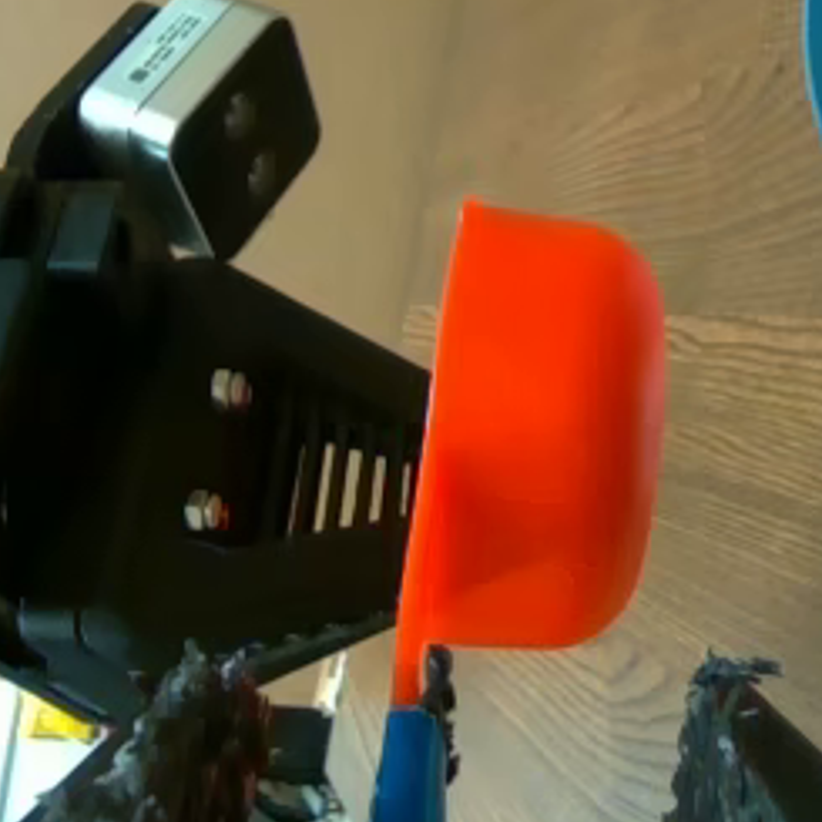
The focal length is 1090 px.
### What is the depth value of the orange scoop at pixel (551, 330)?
Approx. 13.7 cm.

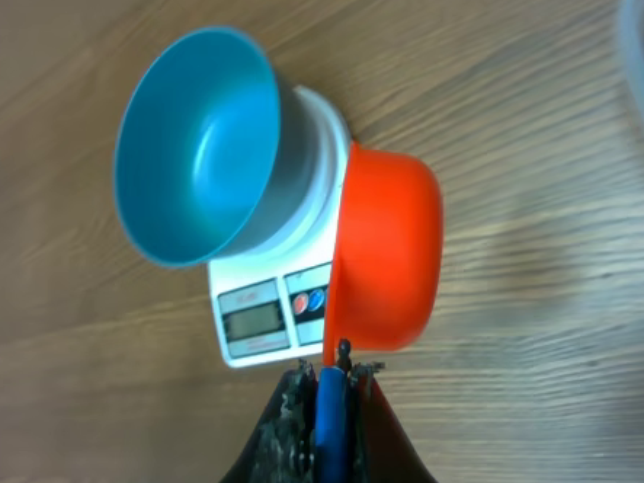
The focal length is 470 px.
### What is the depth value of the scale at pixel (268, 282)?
Approx. 37.6 cm.

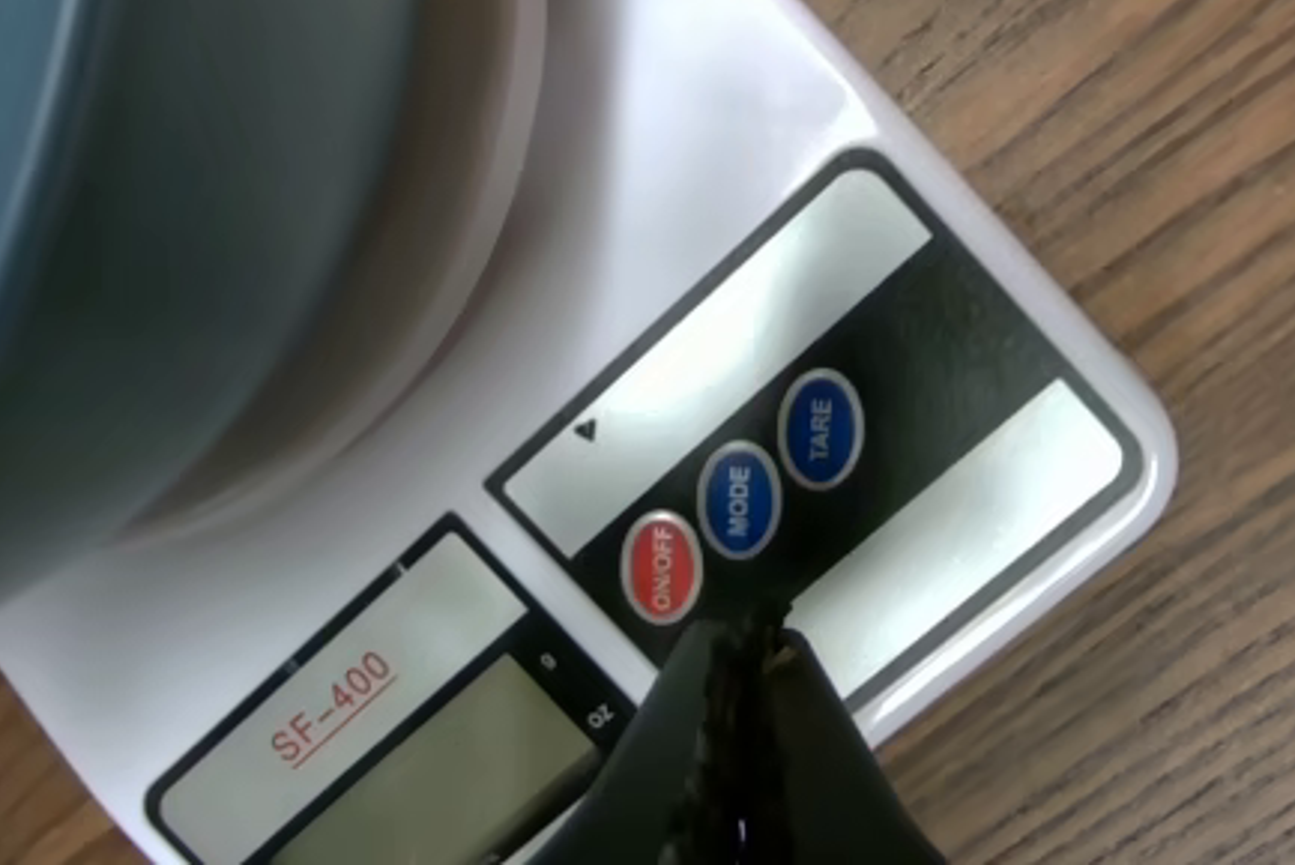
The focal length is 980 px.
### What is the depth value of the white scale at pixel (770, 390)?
Approx. 12.6 cm.

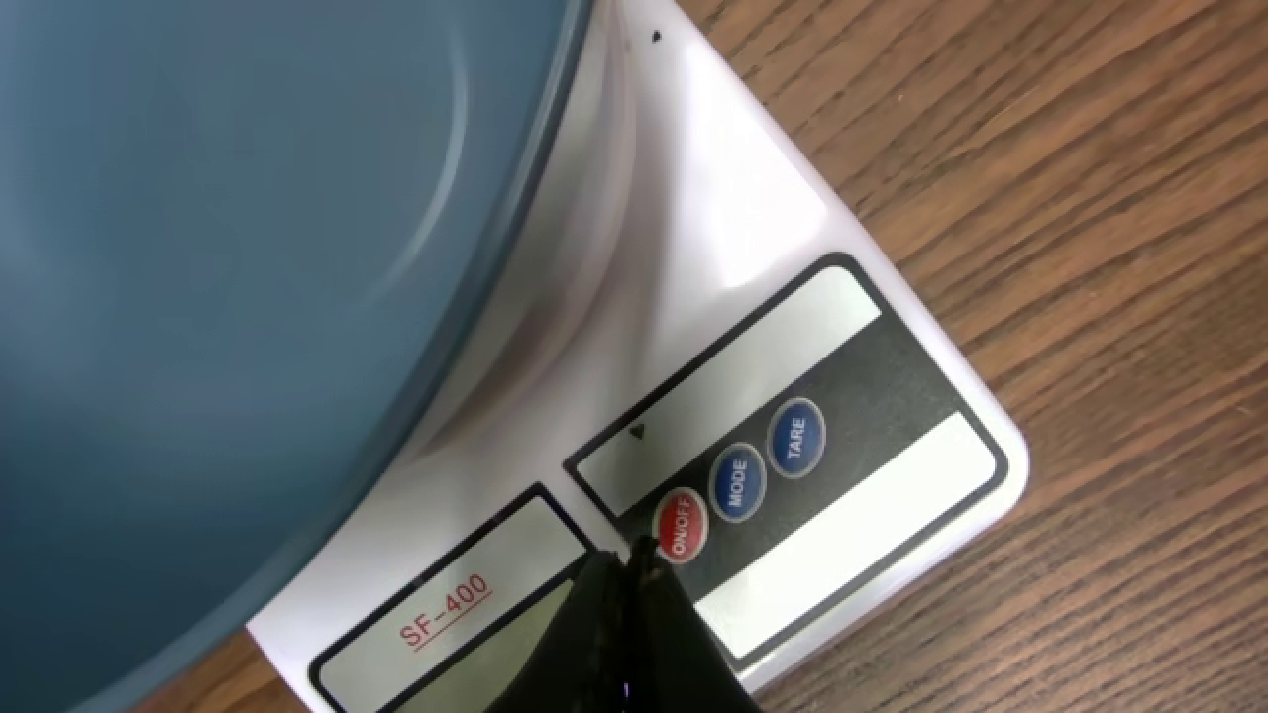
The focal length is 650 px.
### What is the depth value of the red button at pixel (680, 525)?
Approx. 12.8 cm.

